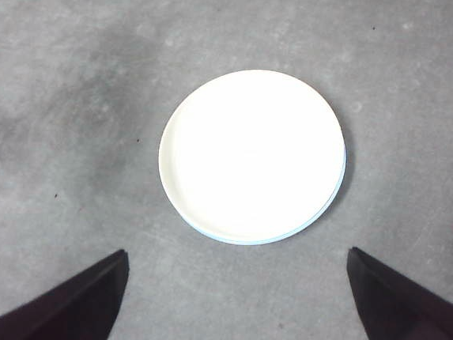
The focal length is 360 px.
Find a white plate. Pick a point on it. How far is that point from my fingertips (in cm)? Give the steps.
Where the fingertips would meet: pixel (240, 260), depth ≈ 12.3 cm
White plate: pixel (251, 159), depth ≈ 41.6 cm
Forward = object depth − fingertip depth = 41.6 − 12.3 = 29.3 cm
Right of the fingertips ≈ 1.5 cm
Down from the fingertips ≈ -4.7 cm
Total distance = √(forward² + right² + down²) = √(29.3² + 1.5² + (-4.7)²) = 29.7 cm
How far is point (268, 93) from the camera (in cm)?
43.8
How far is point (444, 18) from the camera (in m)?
0.452
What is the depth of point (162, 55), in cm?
51.9
